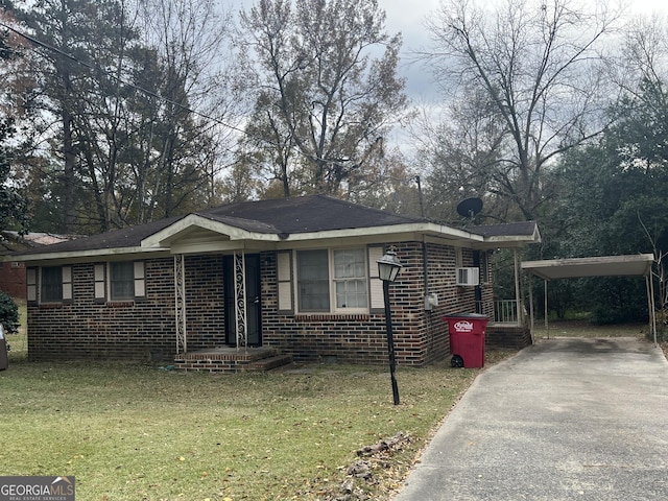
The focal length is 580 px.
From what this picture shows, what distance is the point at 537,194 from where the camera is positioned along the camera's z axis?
82.9ft

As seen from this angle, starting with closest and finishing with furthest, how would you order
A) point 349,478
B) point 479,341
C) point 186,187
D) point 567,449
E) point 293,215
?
point 349,478 → point 567,449 → point 479,341 → point 293,215 → point 186,187

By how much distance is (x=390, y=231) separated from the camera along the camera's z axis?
390 inches

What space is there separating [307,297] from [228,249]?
1789mm

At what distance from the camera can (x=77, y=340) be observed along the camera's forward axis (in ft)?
42.8

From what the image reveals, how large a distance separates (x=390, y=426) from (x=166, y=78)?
18.0m

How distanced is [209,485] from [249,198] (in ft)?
87.9

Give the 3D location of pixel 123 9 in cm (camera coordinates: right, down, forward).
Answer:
(-722, -826, 2002)

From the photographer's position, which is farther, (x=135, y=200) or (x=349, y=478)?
(x=135, y=200)

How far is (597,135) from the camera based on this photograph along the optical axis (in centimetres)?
2295

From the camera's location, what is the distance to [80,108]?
20516 millimetres

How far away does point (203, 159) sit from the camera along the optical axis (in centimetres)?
2420

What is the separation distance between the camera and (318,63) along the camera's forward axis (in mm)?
27312

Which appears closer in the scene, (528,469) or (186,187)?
(528,469)

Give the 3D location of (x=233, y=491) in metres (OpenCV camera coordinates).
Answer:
(-0.73, 1.74, 4.21)

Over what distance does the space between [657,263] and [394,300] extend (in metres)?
12.2

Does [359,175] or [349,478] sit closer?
[349,478]

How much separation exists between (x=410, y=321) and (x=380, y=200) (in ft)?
71.0

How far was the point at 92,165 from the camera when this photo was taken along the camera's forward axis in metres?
22.2

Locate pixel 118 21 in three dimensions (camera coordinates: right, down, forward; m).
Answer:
(-7.47, -7.94, 20.20)

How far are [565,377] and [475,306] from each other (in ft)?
16.6

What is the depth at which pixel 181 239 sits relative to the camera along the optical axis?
1082cm

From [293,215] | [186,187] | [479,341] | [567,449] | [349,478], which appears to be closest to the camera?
[349,478]
